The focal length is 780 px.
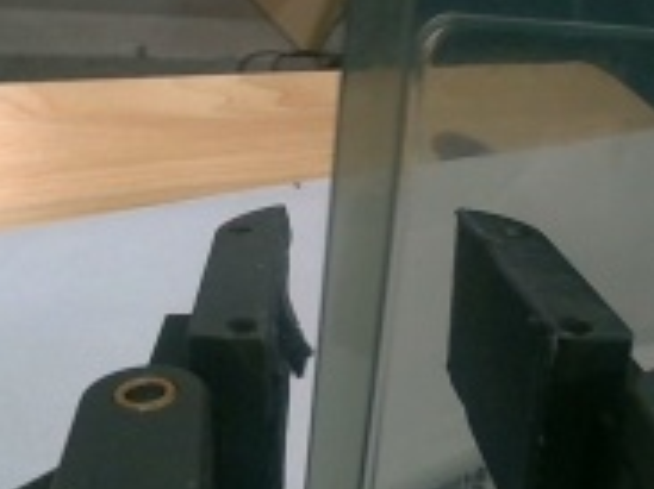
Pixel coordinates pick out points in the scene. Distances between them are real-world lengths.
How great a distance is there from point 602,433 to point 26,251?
0.193 m

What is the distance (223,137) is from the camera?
13.91 inches

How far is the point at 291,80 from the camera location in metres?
0.416

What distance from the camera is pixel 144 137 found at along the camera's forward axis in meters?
0.330

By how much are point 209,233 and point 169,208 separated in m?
0.017

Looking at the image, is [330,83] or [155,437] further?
[330,83]

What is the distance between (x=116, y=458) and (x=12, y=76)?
1.538m

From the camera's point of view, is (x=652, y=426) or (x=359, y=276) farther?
(x=359, y=276)

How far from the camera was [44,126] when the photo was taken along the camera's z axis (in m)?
0.308

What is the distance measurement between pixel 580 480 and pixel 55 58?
5.290ft

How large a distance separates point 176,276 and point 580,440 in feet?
0.606

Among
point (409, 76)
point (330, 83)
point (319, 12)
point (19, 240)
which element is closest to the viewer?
point (409, 76)

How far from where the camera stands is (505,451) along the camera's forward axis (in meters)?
0.085

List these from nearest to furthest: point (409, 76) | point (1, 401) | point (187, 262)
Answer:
point (409, 76), point (1, 401), point (187, 262)

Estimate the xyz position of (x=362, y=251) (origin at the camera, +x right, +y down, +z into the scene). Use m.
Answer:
(0.005, 0.001, 0.116)

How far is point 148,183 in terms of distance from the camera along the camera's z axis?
1.013ft

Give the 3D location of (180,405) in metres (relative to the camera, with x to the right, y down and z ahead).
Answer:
(-0.013, 0.015, 0.070)

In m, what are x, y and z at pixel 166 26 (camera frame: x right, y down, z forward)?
(-0.373, -0.502, 1.780)

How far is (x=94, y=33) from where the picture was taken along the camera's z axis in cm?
164.6

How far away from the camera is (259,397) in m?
0.077

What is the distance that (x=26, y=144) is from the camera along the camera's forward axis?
296 millimetres

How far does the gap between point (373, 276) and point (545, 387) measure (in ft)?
0.142
